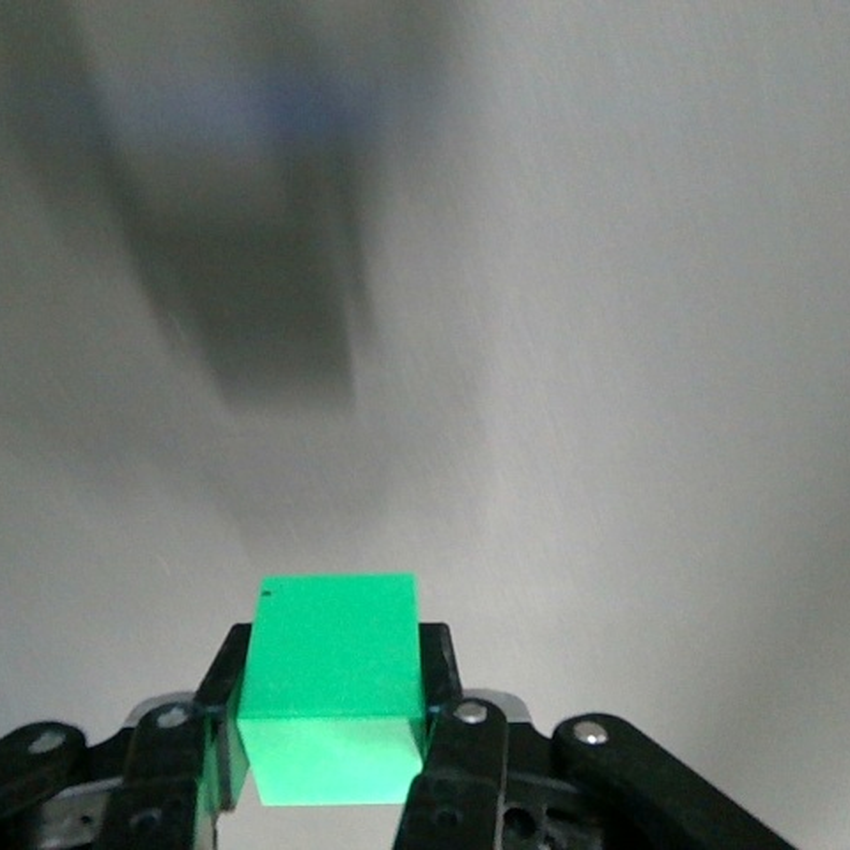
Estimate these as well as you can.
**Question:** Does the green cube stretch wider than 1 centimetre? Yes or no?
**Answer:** yes

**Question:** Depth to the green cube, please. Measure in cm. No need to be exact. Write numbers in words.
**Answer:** twelve centimetres

